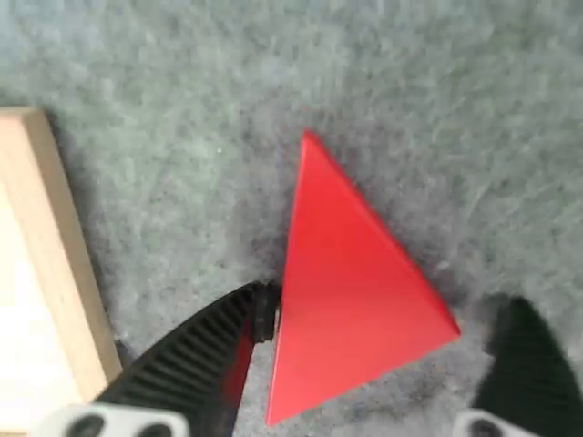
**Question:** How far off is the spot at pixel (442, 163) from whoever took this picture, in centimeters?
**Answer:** approx. 9.8 cm

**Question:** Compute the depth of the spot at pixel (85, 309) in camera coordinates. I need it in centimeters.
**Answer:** approx. 11.1 cm

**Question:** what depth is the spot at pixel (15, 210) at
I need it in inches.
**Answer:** approx. 3.9 in

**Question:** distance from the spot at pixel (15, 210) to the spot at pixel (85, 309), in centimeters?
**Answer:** approx. 3.1 cm

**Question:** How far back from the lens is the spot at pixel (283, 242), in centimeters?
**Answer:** approx. 11.0 cm

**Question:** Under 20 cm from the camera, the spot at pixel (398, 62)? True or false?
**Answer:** true

